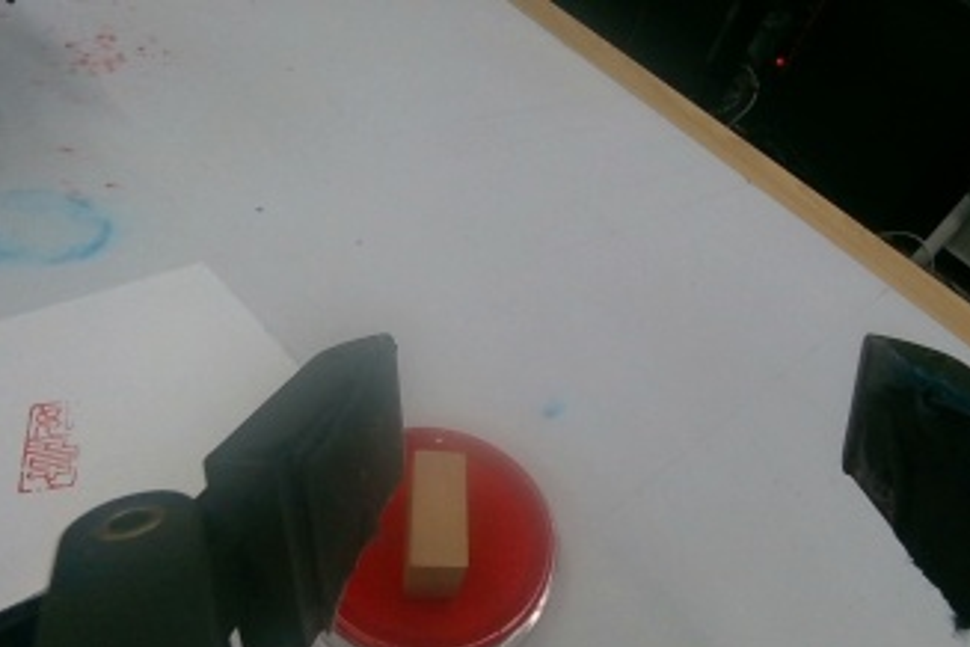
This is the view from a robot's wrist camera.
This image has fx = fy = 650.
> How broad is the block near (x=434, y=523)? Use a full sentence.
The true width of the block near (x=434, y=523) is 0.015 metres.
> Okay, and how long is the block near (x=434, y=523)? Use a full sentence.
At its longest, the block near (x=434, y=523) measures roughly 0.038 metres.
